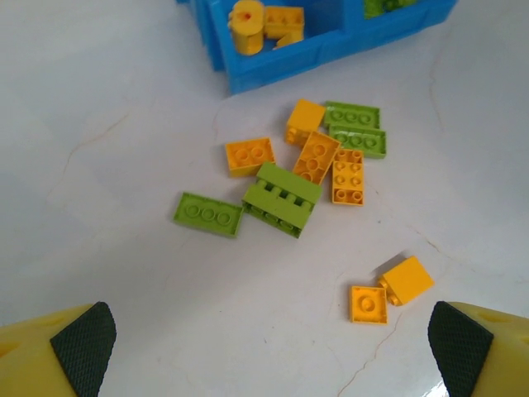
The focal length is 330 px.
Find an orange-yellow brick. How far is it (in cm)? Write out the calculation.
Location: (407, 280)
Edge pixels: (387, 293), (424, 269)
Apparent size = √((424 - 387)² + (293 - 269)²) = 44 px
Physical size ≈ 4.1 cm
Depth = focal length · physical size / apparent size = 330 · 4.1 / 44 = 30.7 cm
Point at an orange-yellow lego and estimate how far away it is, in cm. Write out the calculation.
Location: (246, 155)
Edge pixels: (227, 161), (273, 154)
Apparent size = √((273 - 227)² + (161 - 154)²) = 47 px
Physical size ≈ 4.8 cm
Depth = focal length · physical size / apparent size = 330 · 4.8 / 47 = 33.7 cm
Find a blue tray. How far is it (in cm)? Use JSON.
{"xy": [336, 35], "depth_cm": 36.2}
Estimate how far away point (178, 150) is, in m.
0.357
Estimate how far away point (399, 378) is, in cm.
27.8
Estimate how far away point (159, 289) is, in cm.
29.9
